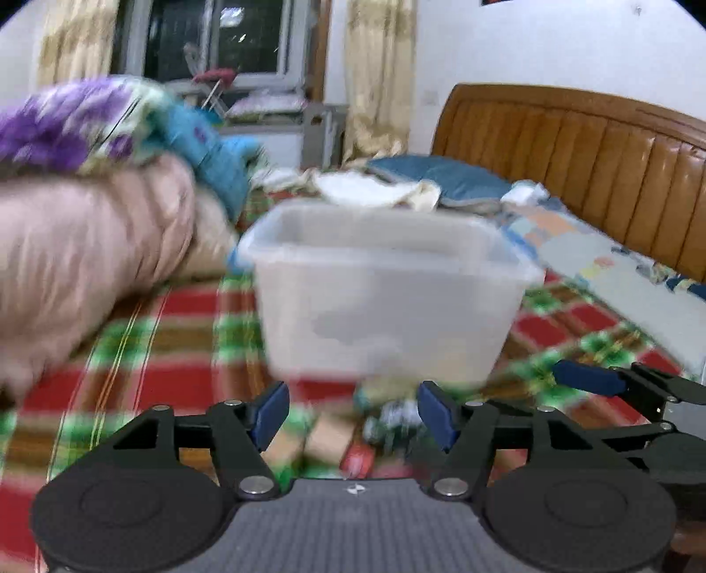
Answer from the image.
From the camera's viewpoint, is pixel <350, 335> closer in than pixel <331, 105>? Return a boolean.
true

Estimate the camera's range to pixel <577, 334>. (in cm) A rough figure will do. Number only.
42

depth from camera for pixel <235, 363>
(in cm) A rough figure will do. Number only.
33

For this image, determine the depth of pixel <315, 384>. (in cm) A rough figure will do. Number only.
31

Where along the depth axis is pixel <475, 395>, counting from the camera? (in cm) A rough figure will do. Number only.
31

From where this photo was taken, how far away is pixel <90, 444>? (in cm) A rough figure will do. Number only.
20

